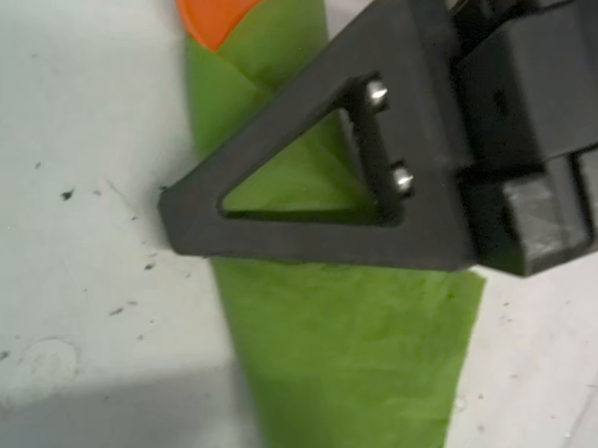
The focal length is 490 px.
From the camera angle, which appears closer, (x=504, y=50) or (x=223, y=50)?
(x=504, y=50)

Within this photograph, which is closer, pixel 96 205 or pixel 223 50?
pixel 96 205

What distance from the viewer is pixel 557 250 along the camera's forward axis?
94 mm

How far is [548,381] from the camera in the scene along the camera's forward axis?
0.190 m

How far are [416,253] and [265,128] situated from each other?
4.8cm

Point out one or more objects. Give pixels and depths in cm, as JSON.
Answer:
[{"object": "paper napkin", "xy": [349, 358], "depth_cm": 14.0}]

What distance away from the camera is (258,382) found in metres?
0.137

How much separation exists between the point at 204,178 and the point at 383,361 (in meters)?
0.070

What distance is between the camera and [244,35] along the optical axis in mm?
162

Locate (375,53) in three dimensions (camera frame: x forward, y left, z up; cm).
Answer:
(11.9, -1.9, 3.9)

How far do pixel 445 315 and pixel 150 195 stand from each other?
97 mm

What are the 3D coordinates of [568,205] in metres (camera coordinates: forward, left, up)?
(0.094, -0.054, 0.004)

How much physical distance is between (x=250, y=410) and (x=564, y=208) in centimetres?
9.5

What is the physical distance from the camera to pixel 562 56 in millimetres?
90

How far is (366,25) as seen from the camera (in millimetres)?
119

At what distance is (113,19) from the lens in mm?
162

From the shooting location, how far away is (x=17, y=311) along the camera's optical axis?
124mm

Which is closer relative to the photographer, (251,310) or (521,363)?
(251,310)
